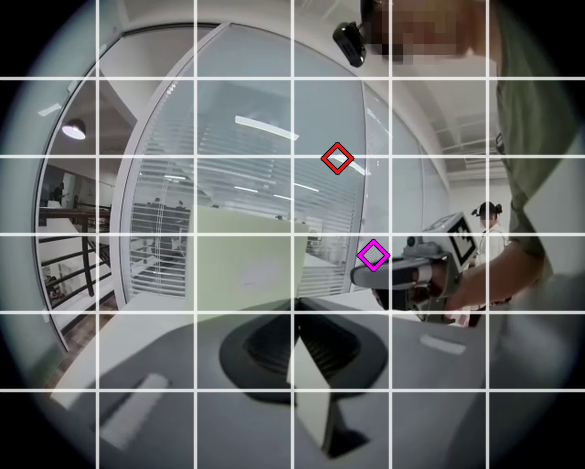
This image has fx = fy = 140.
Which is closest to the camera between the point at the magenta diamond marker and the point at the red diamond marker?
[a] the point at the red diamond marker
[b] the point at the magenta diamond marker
a
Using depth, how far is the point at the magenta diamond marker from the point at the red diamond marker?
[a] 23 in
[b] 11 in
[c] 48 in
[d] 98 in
a
